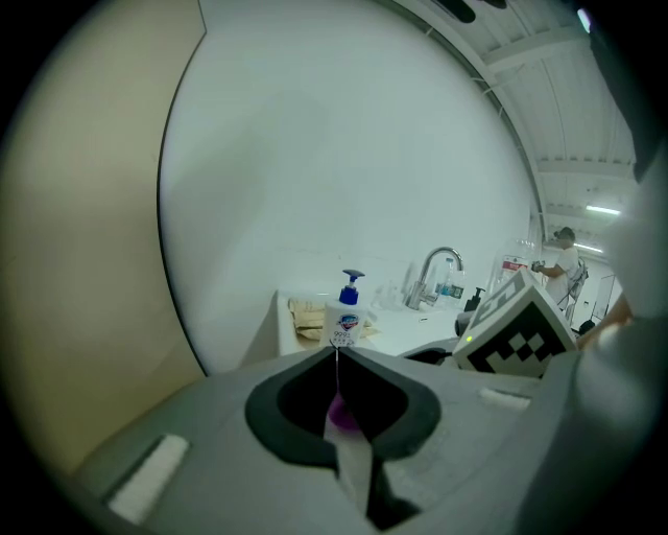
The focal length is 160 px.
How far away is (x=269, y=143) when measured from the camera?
354 millimetres

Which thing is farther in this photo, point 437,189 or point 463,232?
point 463,232

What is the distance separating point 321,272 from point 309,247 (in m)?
0.087

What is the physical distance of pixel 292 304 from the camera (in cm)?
42.2

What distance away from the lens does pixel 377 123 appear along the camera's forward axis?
43.7 cm

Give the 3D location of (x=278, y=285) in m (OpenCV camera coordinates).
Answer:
(-0.168, 0.055, 0.445)

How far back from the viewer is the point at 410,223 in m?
0.567

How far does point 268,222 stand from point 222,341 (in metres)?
0.400

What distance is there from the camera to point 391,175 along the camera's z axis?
1.632 feet

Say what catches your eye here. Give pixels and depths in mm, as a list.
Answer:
- soap dispenser [346,318]: 250 mm

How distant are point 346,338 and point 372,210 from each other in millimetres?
409

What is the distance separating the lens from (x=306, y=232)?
44.5 cm

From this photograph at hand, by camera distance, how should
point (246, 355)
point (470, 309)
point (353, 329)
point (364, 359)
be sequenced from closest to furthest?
1. point (364, 359)
2. point (353, 329)
3. point (246, 355)
4. point (470, 309)

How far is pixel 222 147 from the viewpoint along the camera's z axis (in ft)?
1.025

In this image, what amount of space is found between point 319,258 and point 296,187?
0.217 meters

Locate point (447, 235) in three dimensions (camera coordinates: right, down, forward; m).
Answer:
(0.541, -0.153, 0.662)

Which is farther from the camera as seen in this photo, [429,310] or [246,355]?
[429,310]

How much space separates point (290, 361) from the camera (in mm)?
82
